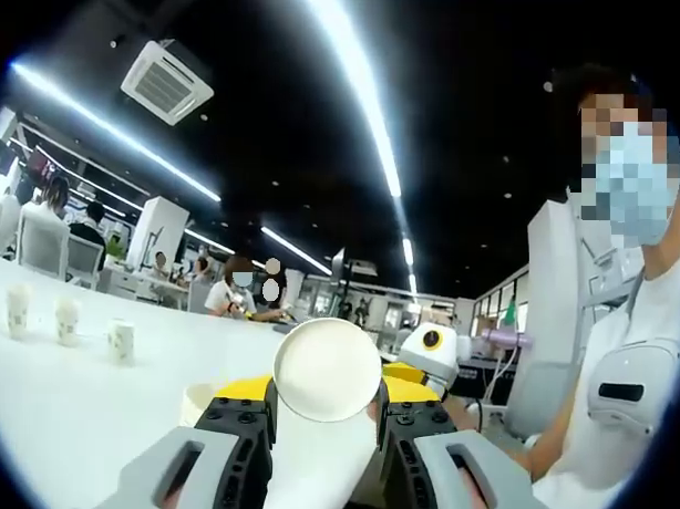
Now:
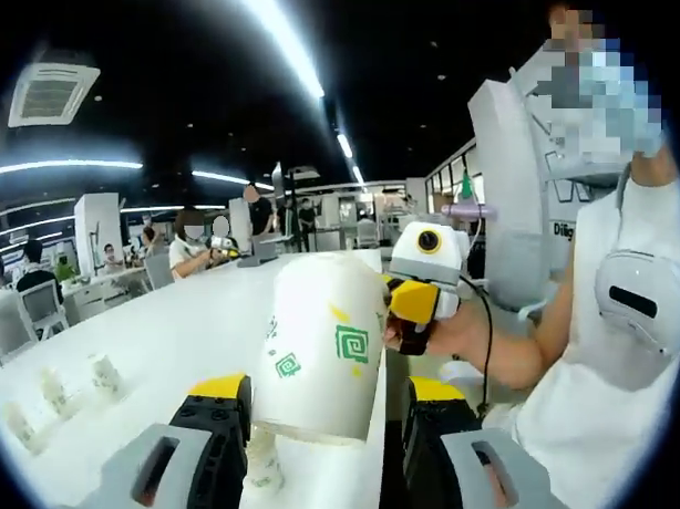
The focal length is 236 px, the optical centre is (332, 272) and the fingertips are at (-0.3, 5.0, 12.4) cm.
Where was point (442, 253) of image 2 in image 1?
[439, 351]
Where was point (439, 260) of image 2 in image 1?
[435, 356]
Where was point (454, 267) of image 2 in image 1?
[447, 364]
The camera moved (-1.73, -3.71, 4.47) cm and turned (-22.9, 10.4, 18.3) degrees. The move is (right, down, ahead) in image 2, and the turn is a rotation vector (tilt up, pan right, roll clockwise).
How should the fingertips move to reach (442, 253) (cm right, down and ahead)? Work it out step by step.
Match in image 1: (439, 351)
Lens distortion: too large to triangulate
Estimated depth ≈ 22.4 cm
Right of the camera ≈ 11.4 cm
Down from the camera ≈ -2.0 cm
From the fingertips = (right, down, depth) - fingertips = (11.4, -2.0, 22.4) - (-0.3, 5.0, 12.4) = (11.7, -7.0, 10.0) cm
Is that point where the fingertips would close? no
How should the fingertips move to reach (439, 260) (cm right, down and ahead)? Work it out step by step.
Match in image 1: (435, 356)
Lens distortion: too large to triangulate
Estimated depth ≈ 22.6 cm
Right of the camera ≈ 11.0 cm
Down from the camera ≈ -1.3 cm
From the fingertips = (right, down, depth) - fingertips = (11.0, -1.3, 22.6) - (-0.3, 5.0, 12.4) = (11.3, -6.3, 10.2) cm
Is that point where the fingertips would close? no
